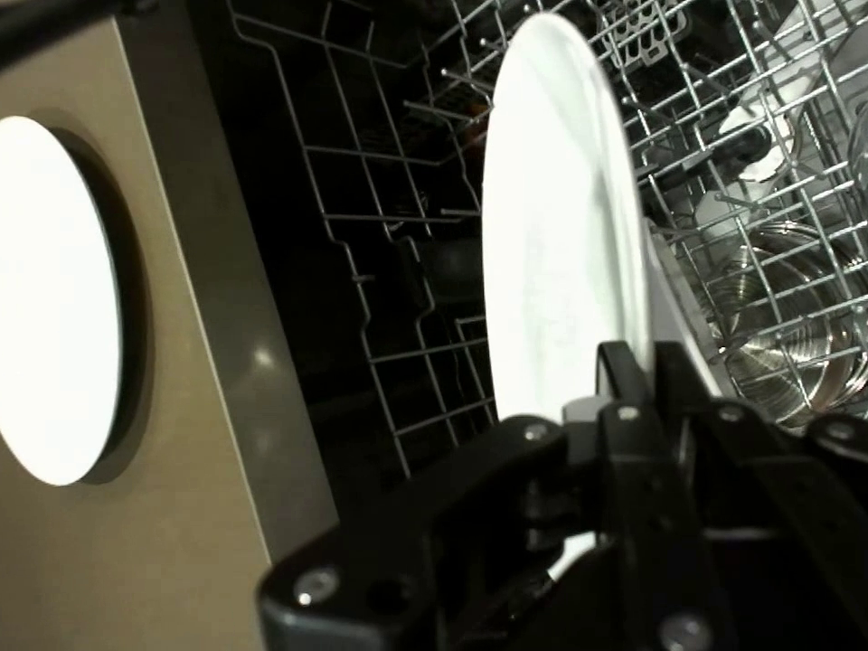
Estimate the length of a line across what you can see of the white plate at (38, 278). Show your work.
Actual size ≈ 19.3 cm
Edge pixels: (12, 116), (68, 483)
Size in pixels = √((68 − 12)² + (483 − 116)²) = 371 px
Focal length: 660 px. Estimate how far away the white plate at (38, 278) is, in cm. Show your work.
Distance = focal length × actual size / size in pixels = 660 × 19.3 / 371 = 34.3 cm
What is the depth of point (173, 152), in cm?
31.5
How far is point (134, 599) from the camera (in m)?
0.368
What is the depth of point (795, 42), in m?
0.464
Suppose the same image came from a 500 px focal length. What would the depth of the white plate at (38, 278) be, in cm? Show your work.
Distance = focal length × actual size / size in pixels = 500 × 19.3 / 371 = 26.0 cm
